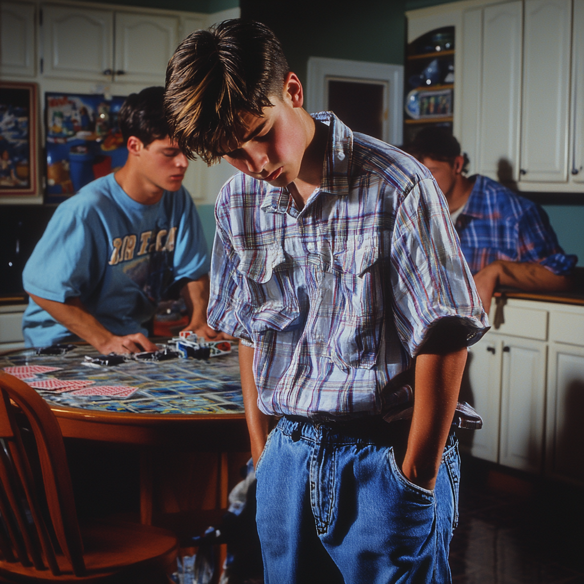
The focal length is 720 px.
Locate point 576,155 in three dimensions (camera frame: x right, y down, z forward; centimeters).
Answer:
(149, -71, 377)

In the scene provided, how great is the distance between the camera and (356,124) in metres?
4.84

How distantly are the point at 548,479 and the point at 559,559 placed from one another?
66cm

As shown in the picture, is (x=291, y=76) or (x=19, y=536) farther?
(x=19, y=536)

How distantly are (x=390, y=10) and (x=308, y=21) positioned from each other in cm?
64

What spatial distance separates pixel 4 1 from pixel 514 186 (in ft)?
9.97

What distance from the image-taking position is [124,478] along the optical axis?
2098 mm

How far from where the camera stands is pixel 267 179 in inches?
40.8

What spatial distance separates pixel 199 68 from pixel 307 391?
478 millimetres

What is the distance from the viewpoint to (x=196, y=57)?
0.97m

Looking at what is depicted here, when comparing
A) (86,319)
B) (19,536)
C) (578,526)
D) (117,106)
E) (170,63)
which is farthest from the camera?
(117,106)

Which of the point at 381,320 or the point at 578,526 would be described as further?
the point at 578,526

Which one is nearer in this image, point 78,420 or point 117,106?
point 78,420

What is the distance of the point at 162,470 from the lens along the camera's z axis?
6.72ft

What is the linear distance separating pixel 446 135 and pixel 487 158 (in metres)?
0.55

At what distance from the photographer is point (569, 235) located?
4.14m

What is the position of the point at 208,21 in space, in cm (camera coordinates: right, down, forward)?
(-54, -174, 466)

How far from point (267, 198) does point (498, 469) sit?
2.95m

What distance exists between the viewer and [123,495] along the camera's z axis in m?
2.12

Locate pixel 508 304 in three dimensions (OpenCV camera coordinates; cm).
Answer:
(107, 6, 359)

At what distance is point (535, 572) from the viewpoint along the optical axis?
268 centimetres

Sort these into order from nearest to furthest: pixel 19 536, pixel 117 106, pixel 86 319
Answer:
1. pixel 19 536
2. pixel 86 319
3. pixel 117 106

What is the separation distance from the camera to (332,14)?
467cm
